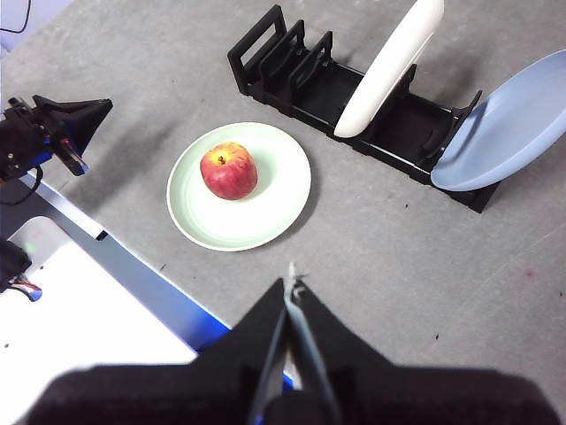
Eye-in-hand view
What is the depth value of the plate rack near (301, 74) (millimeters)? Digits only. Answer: 577
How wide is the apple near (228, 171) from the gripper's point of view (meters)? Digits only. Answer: 0.068
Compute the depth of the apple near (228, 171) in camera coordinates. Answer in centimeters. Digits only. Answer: 49.5
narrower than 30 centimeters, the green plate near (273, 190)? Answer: Yes
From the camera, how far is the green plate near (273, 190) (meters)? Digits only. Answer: 0.550
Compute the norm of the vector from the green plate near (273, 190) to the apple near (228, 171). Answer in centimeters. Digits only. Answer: 8.0
